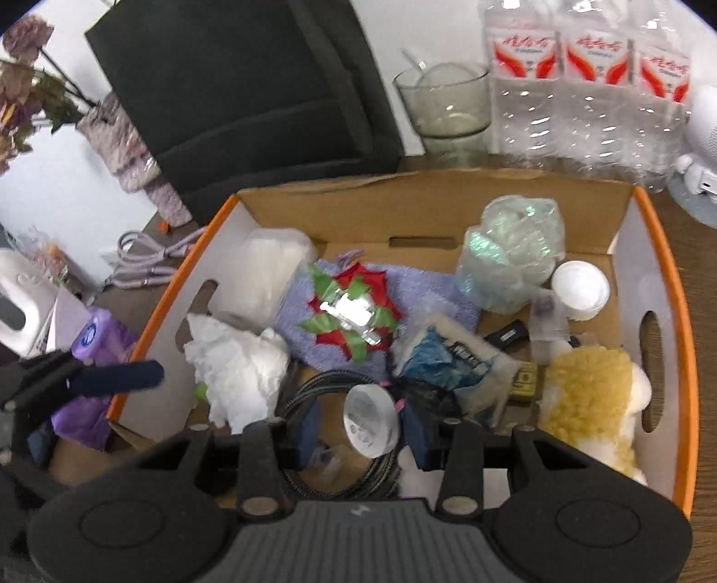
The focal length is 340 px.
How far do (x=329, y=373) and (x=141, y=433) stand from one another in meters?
0.152

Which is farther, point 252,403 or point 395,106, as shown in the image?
point 395,106

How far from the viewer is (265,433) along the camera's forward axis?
0.085 metres

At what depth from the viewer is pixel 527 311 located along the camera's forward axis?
0.665ft

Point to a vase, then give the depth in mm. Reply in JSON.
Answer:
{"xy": [128, 152], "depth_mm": 343}

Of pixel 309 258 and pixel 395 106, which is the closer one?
pixel 309 258

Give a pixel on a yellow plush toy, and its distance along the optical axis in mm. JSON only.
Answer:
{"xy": [593, 394], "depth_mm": 121}

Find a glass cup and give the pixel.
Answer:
(447,107)

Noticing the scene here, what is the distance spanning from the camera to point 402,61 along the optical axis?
285mm

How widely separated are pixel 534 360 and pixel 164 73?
38.9cm

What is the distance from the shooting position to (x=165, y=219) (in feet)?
1.505

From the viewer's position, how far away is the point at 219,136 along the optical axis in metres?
0.293

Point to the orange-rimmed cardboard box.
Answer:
[680, 317]

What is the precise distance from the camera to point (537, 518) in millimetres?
44

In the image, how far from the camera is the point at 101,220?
30.89 inches

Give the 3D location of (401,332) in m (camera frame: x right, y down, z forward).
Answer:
(0.028, 0.026, 0.215)

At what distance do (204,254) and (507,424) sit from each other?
255 mm

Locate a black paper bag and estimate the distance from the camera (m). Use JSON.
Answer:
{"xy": [251, 88], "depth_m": 0.241}

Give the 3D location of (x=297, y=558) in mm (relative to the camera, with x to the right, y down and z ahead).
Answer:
(-10, 40, 39)

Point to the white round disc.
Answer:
[372,426]

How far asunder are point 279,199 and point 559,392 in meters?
0.251

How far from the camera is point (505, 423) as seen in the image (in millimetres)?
168

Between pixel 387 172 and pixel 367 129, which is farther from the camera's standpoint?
pixel 387 172
